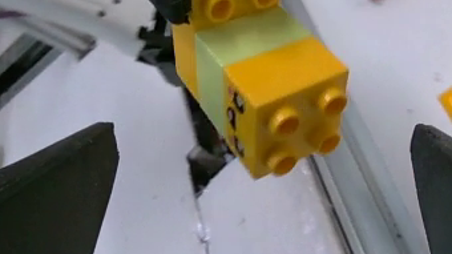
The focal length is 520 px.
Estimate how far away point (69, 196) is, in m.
0.117
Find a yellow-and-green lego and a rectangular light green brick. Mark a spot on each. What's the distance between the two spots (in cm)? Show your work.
Yellow-and-green lego: at (266, 81), depth ≈ 14.4 cm
Rectangular light green brick: at (246, 37), depth ≈ 15.7 cm
Difference across the image ≈ 1.4 cm
Depth difference = 15.7 − 14.4 = 1.3 cm
Total distance = √(difference across the image² + depth difference²) = √(1.4² + 1.3²) = 1.9 cm
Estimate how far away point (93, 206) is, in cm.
13.1
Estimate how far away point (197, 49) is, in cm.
16.1
